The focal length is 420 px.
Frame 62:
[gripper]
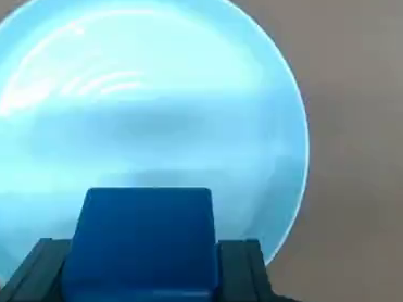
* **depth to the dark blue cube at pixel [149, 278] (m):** 0.12
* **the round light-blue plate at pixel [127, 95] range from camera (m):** 0.22
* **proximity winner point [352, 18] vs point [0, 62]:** point [0, 62]
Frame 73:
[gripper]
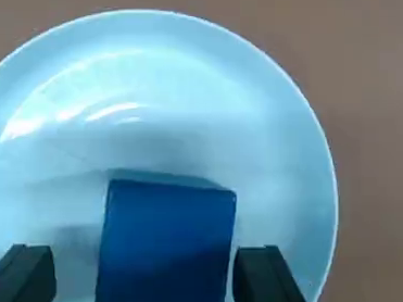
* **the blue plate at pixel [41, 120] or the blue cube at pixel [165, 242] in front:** blue cube
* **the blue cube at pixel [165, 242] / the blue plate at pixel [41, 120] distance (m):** 0.08
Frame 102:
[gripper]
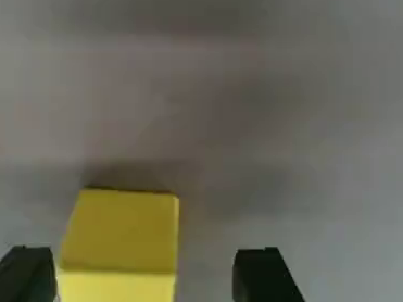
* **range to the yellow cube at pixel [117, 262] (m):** 0.17
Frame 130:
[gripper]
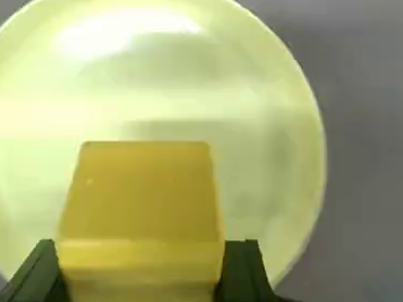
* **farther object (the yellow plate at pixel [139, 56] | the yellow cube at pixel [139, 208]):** yellow plate
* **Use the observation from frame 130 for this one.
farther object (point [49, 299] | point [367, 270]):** point [367, 270]
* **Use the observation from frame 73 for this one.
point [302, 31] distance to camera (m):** 0.23
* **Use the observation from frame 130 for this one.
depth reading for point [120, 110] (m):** 0.21
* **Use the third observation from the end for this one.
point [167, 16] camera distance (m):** 0.19
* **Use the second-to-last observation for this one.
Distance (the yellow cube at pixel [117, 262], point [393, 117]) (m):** 0.13
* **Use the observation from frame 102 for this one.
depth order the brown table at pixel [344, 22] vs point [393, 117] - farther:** point [393, 117]
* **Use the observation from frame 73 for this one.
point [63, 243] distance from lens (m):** 0.20
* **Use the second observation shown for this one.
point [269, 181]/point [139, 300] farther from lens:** point [269, 181]
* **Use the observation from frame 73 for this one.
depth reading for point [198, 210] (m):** 0.16
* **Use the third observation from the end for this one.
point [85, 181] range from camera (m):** 0.20
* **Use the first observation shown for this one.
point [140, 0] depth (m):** 0.22
